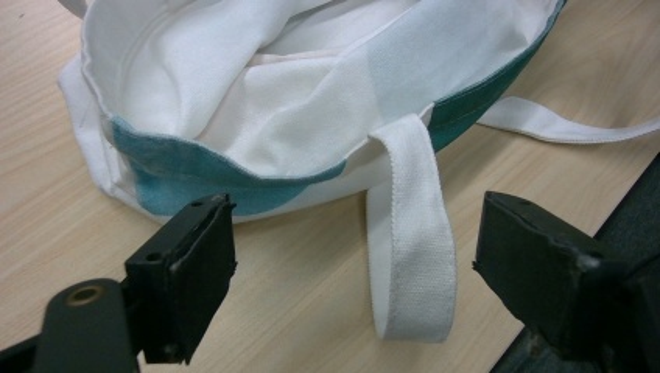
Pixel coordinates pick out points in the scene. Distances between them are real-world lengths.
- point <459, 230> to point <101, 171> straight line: 7.8 inches
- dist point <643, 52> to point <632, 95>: 1.9 inches
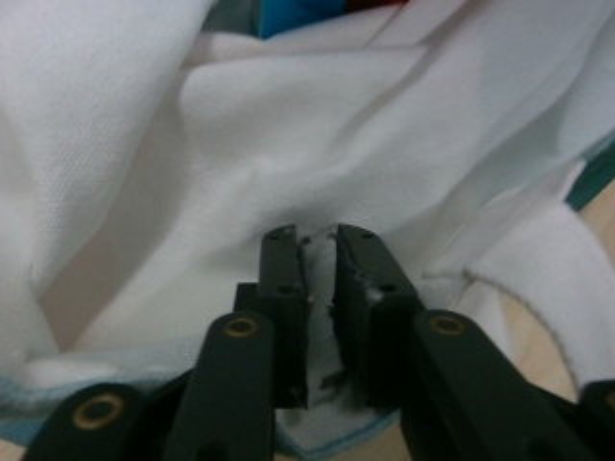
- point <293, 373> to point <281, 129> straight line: 2.2 inches
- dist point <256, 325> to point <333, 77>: 2.3 inches
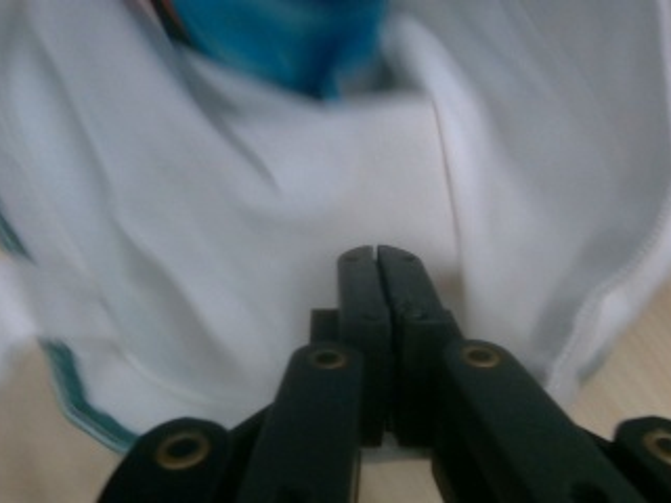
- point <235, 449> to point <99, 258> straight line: 5.2 inches
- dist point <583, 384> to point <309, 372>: 4.6 inches
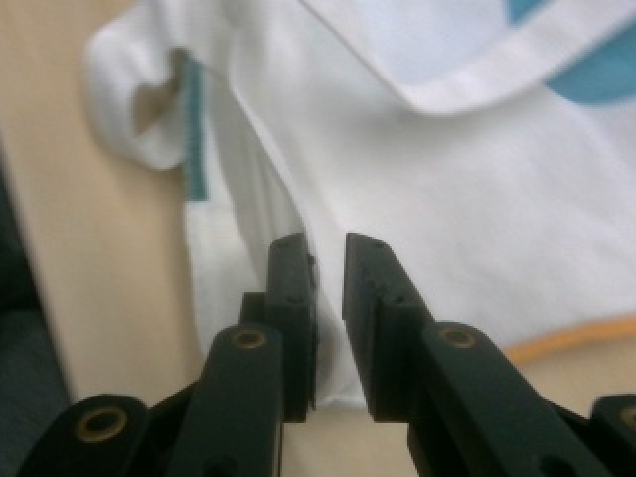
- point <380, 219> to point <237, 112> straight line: 2.3 inches
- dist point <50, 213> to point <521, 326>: 6.3 inches
